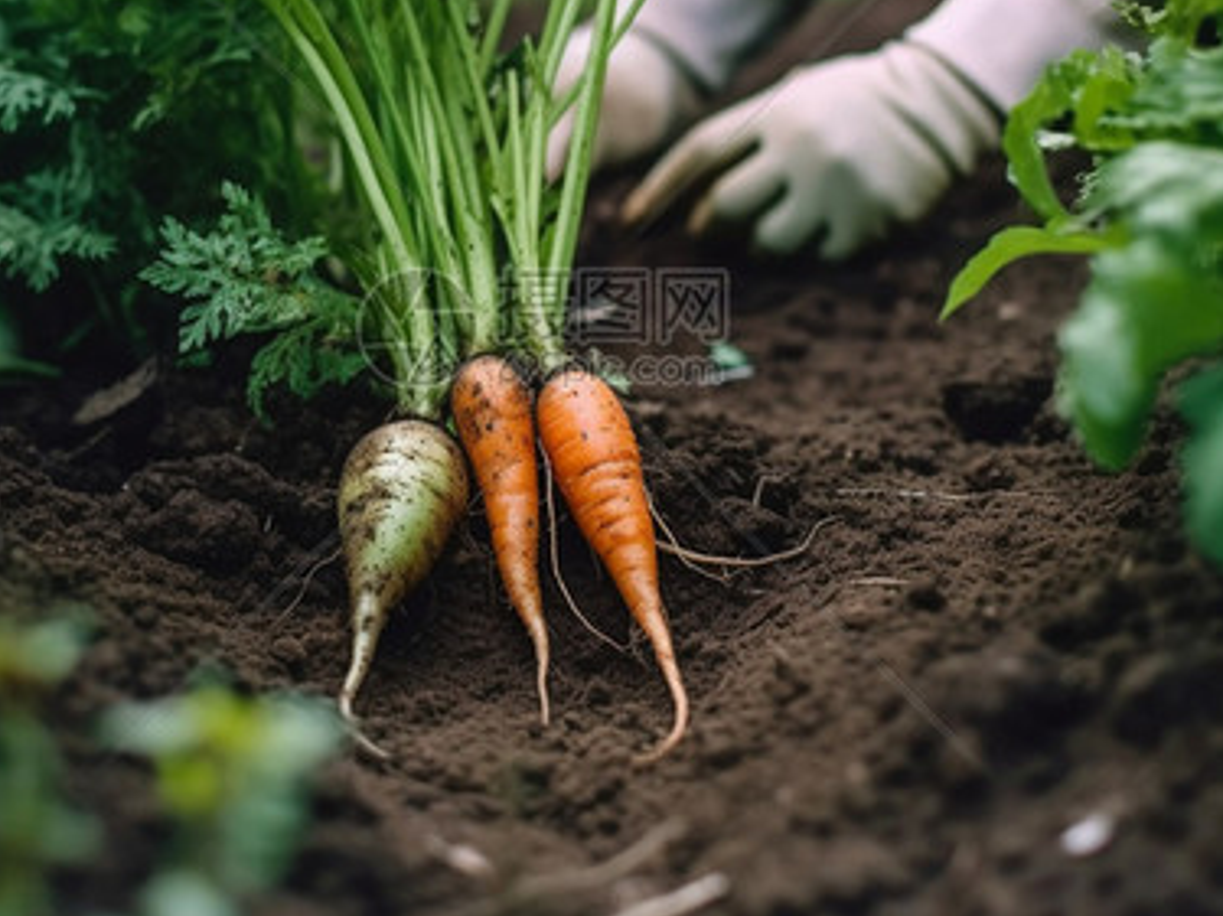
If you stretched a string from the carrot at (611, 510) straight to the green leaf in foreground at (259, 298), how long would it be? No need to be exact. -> Around 16 cm.
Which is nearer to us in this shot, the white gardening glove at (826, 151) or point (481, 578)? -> Point (481, 578).
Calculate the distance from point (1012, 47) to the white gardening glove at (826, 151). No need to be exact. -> Around 10 cm.
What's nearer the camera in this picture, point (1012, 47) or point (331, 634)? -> Point (331, 634).
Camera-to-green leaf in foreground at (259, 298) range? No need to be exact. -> Around 90 cm.
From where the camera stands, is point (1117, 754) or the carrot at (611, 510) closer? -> Point (1117, 754).
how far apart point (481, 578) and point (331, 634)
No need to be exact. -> Around 7 cm.
